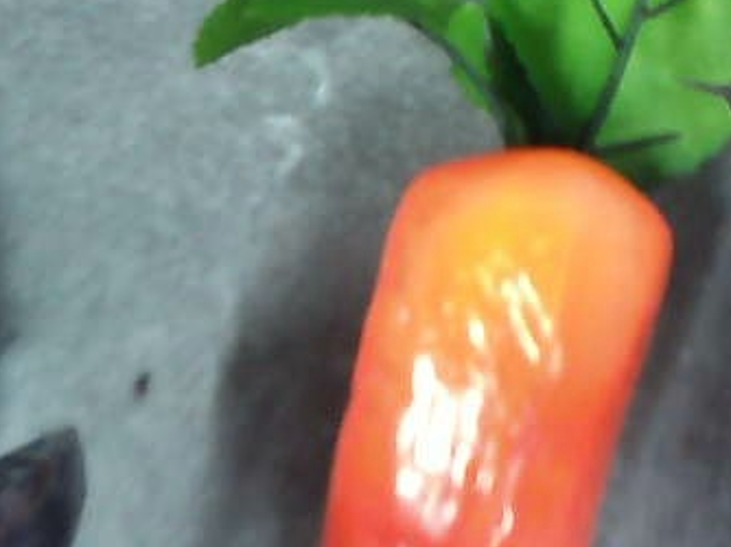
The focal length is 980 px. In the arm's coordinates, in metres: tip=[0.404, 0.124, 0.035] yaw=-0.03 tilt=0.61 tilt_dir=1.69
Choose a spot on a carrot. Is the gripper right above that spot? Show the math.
Carrot: pixel (524, 278)
Where the gripper would land: (430, 454)
Gap right in the image ≈ 0.012 m
Gap up in the image ≈ 0.020 m
Image right, in the arm's axes = (cos(yaw), sin(yaw)) = (cos(-0.03), sin(-0.03)) = (1.000, -0.030)
Image up, in the arm's axes = (-sin(yaw), cos(yaw)) = (0.030, 1.000)
Move = gap right · image right + gap up · image up = 0.012 · (1.000, -0.030) + 0.020 · (0.030, 1.000) = (0.013, 0.020) m
New position = tip + move = (0.404, 0.124) + (0.013, 0.020) = (0.417, 0.144) m
Distance to move = √(0.013² + 0.020²) = 0.024 m
Lined up (within 0.02 m)? 0.024 ≥ 0.02, so no
